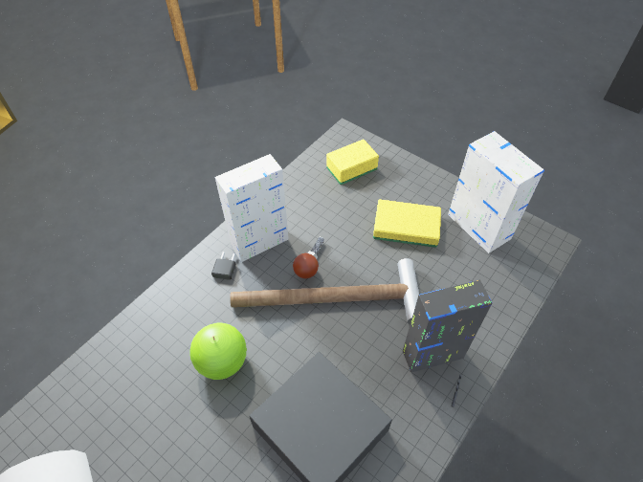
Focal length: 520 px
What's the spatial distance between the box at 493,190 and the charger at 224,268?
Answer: 45.8 cm.
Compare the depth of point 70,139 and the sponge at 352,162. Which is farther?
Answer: Point 70,139.
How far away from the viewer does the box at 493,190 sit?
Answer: 83.2 cm.
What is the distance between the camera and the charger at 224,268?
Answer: 88.3 cm.
